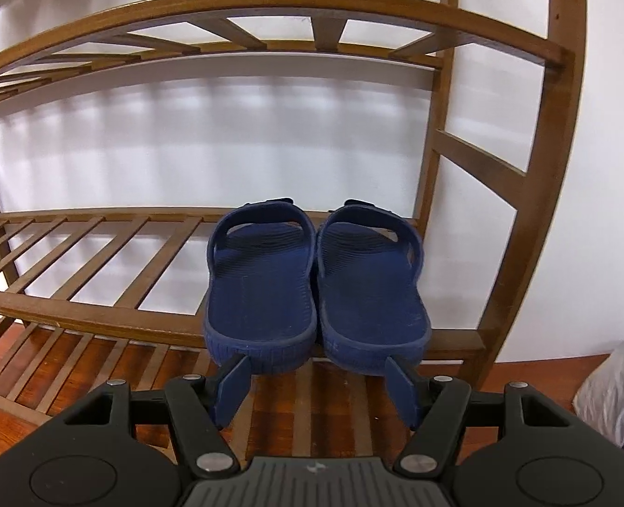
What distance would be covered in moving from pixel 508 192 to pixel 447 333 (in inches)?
4.07

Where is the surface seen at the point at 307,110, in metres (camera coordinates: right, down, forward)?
(-0.005, -0.158, 0.359)

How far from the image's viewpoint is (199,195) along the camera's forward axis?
1.325ft

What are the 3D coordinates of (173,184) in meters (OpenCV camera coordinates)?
(-0.170, -0.087, 0.397)

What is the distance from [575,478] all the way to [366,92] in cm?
37.8

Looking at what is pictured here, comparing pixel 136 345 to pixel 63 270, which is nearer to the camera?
pixel 63 270

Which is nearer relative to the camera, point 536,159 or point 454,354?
point 536,159

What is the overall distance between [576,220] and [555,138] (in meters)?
0.37

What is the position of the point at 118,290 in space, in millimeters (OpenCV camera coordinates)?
(-298, 52, 469)

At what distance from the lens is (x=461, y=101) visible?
1.119 ft

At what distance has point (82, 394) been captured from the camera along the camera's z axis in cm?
40.6

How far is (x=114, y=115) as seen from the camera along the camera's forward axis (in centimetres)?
35.5

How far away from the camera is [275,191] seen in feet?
1.32

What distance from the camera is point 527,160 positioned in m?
0.36

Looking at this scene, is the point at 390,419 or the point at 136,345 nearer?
the point at 390,419

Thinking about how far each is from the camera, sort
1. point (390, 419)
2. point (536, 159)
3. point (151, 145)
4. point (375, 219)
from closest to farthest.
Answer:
point (536, 159)
point (375, 219)
point (151, 145)
point (390, 419)

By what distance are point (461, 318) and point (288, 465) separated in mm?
491

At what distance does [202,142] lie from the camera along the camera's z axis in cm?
37.5

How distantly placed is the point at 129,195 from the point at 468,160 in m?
0.39

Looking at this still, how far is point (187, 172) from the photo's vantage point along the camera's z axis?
0.39 metres

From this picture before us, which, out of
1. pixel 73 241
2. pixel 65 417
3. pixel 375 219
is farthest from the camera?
pixel 73 241

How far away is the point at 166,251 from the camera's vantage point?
0.32 meters

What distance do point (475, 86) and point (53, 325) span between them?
47.5 cm
